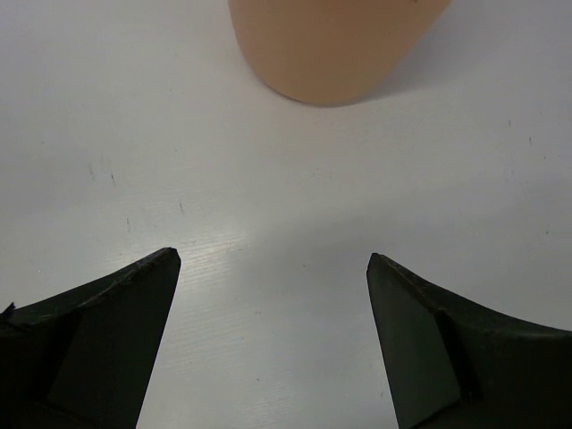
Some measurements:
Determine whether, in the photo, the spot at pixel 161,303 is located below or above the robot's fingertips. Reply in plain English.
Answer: In the photo, the spot at pixel 161,303 is below the robot's fingertips.
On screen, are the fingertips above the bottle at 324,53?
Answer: No.
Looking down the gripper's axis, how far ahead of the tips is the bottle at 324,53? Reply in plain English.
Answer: The remaining forward travel before the fingers are even with the bottle at 324,53 is 21.8 cm.
